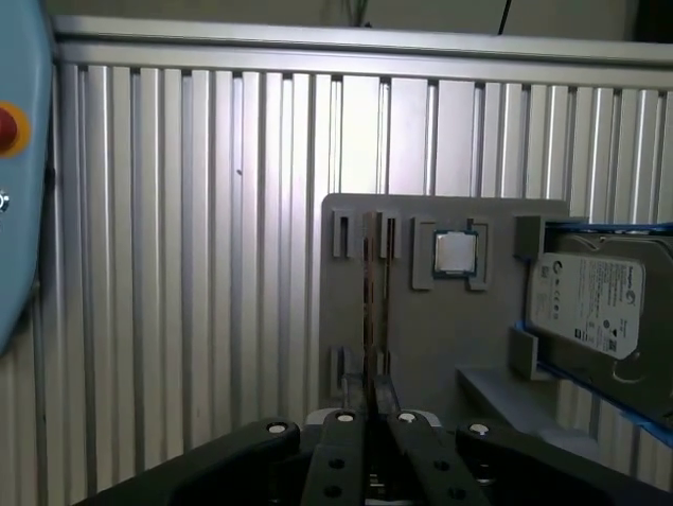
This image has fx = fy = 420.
Guess how far point <555, 140> is from the lens.
Answer: approximately 345 mm
What distance is point <595, 71> from the camera at?
Answer: approximately 344 mm
What depth would a depth sensor at the camera report for point <267, 274>?
Answer: approximately 341 mm
How far is point <506, 243> from me, looking through this camera?
Answer: approximately 341 mm
